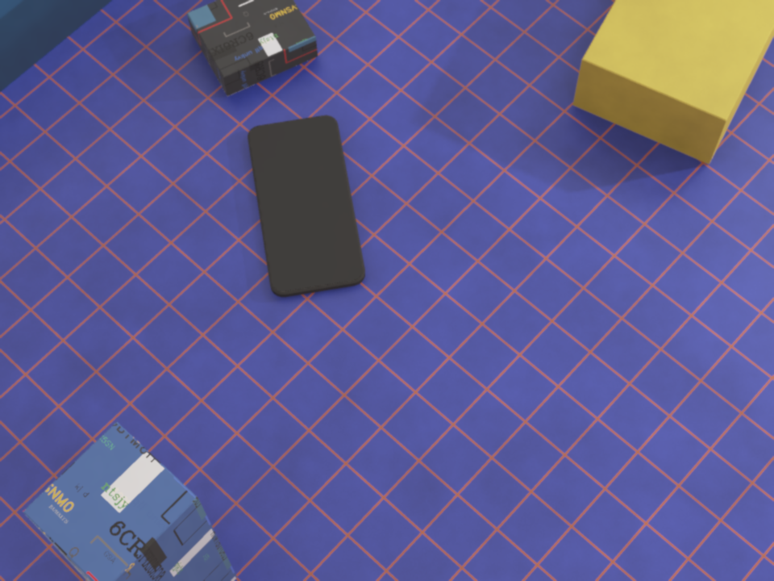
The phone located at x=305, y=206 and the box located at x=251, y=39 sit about 15.1 cm from each other.
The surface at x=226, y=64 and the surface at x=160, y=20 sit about 9.4 cm from each other.
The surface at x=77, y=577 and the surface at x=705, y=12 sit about 63.5 cm from each other.
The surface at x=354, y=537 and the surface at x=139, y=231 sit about 29.7 cm from each other.
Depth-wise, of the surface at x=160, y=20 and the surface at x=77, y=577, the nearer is the surface at x=77, y=577.
